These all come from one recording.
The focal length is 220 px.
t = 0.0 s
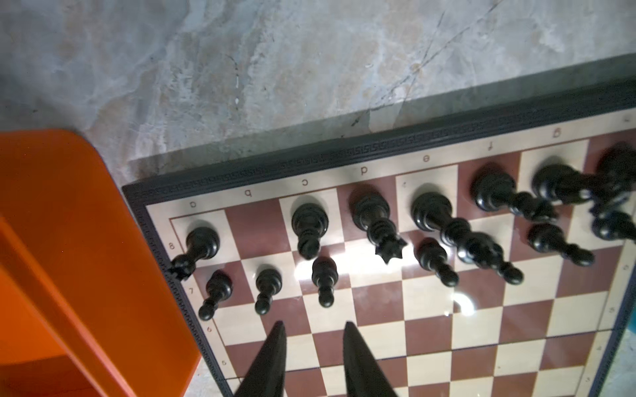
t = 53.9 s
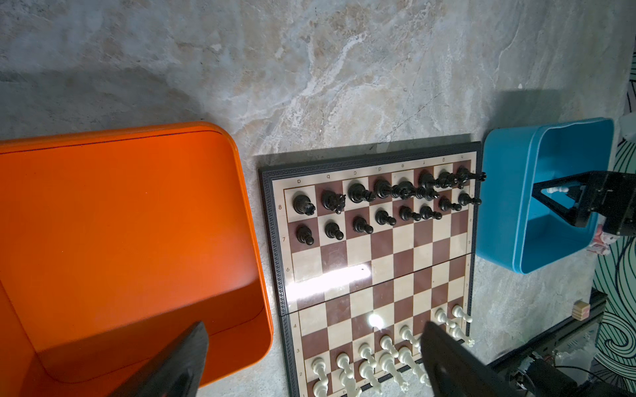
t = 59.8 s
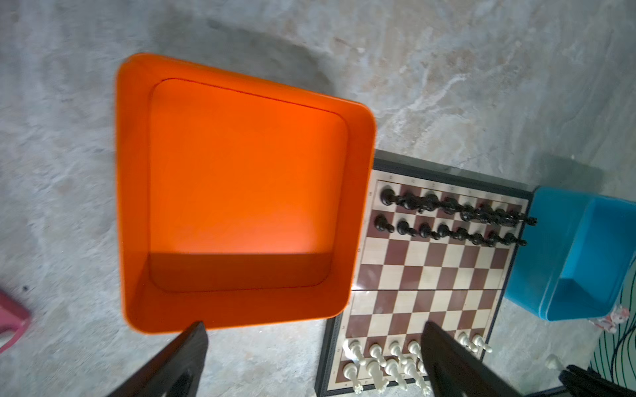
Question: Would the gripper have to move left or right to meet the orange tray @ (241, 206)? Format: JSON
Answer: {"result": "left"}

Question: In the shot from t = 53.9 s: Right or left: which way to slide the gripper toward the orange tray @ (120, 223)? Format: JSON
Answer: {"result": "left"}

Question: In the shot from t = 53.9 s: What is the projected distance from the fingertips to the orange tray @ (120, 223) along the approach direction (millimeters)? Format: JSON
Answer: {"result_mm": 99}

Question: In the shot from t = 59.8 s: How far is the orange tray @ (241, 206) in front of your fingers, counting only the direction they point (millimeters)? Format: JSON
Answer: {"result_mm": 137}

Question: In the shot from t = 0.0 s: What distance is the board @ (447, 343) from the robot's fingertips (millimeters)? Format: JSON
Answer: {"result_mm": 117}

